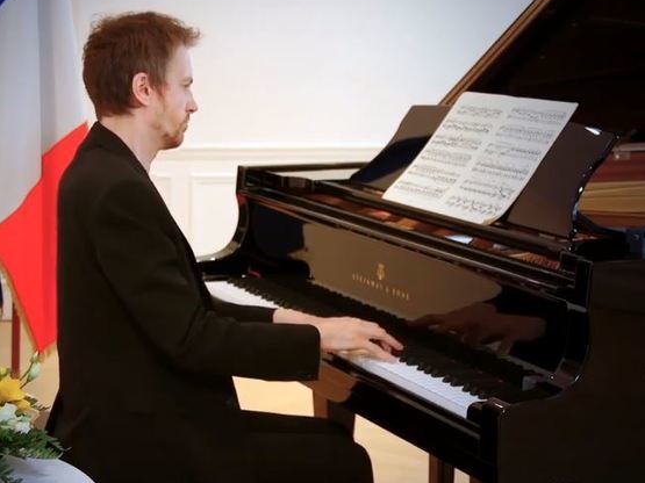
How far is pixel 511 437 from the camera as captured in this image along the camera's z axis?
6.37 ft

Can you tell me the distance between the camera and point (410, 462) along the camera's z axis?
3885mm

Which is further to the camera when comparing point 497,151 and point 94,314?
point 497,151

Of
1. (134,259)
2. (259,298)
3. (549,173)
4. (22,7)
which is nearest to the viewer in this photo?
(134,259)

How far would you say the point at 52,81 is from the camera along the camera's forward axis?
3.99 meters

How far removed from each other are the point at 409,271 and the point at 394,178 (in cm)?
49

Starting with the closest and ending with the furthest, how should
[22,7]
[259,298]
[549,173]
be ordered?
[549,173] < [259,298] < [22,7]

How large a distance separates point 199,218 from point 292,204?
2.96 meters

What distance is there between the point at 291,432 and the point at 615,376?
0.69 metres

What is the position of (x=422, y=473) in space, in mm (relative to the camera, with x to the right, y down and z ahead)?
(353, 820, 3785)

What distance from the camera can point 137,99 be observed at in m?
2.07

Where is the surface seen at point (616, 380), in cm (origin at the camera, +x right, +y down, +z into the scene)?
(56, 26, 203)

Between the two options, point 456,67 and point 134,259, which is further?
point 456,67

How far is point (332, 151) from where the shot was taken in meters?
5.99

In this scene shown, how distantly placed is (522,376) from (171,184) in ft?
12.6

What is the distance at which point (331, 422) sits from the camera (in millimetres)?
2374

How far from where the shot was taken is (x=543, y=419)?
1.96m

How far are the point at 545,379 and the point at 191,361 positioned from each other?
2.25 feet

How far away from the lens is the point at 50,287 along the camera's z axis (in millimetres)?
4009

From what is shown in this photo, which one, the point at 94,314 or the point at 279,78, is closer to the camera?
the point at 94,314

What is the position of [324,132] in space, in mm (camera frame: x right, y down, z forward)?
(13, -606, 5961)

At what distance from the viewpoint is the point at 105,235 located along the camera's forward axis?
195cm

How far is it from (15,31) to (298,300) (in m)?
1.74
